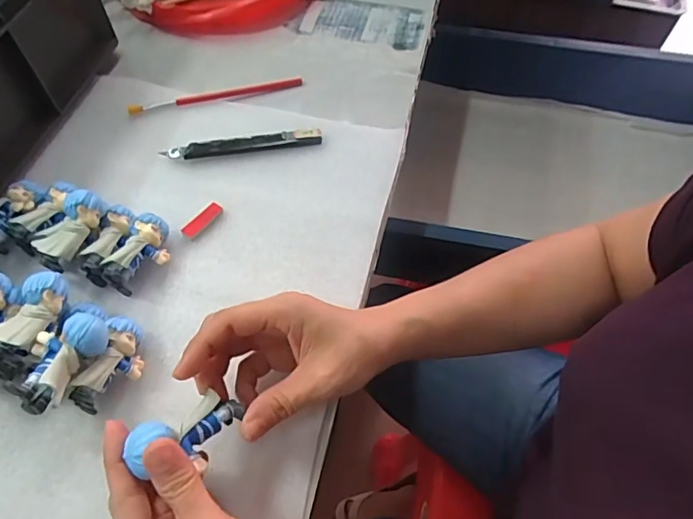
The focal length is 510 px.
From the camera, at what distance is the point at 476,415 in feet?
1.737

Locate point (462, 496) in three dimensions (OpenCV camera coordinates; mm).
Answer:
(128, 262, 566)

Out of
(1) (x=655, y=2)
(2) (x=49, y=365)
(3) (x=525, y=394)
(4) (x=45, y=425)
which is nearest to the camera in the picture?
(2) (x=49, y=365)

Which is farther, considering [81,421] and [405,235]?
[405,235]

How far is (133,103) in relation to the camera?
1.564 ft

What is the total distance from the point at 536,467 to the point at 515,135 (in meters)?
0.624

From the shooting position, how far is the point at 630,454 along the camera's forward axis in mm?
233

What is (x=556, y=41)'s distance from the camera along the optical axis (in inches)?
31.86

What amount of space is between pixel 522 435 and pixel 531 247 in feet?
0.739

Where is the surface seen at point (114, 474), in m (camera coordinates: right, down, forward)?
(-0.116, 0.108, 0.248)

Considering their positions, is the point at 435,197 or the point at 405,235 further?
the point at 435,197

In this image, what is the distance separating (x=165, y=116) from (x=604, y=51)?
0.707 metres

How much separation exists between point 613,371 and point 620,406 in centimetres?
1.9

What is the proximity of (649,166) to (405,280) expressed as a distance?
46.9 centimetres

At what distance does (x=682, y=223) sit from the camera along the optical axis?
0.299m

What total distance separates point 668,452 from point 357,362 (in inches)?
5.98

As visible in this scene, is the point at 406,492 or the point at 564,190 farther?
the point at 564,190

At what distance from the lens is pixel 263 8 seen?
563 millimetres

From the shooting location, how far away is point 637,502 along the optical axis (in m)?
0.222

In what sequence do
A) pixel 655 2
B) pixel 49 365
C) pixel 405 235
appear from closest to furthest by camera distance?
pixel 49 365 < pixel 405 235 < pixel 655 2

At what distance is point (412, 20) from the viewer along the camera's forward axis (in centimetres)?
57.6

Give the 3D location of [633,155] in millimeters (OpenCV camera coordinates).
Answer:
(467, -170, 850)

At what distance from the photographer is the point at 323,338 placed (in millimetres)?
294
